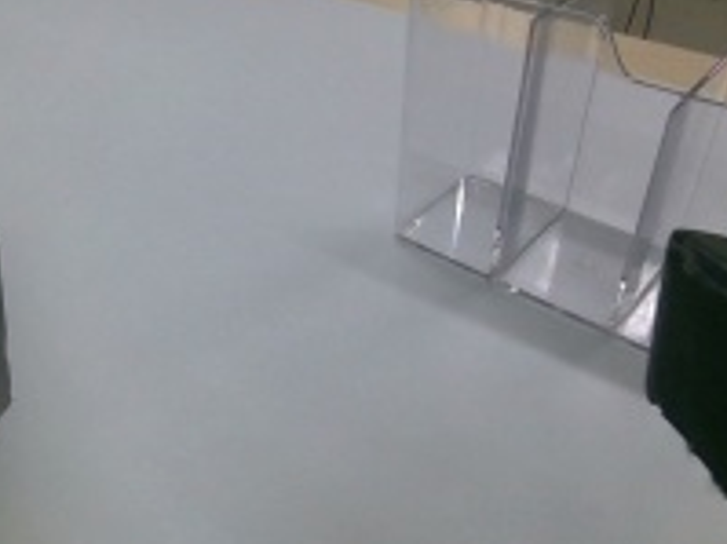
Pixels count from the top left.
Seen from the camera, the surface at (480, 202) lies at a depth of 267 millimeters.
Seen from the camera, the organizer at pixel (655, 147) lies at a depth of 221 millimeters.
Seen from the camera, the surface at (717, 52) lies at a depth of 258 millimeters.
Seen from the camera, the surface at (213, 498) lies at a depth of 206 millimeters.
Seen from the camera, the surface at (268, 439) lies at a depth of 222 millimeters.
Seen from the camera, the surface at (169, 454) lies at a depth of 216 millimeters.
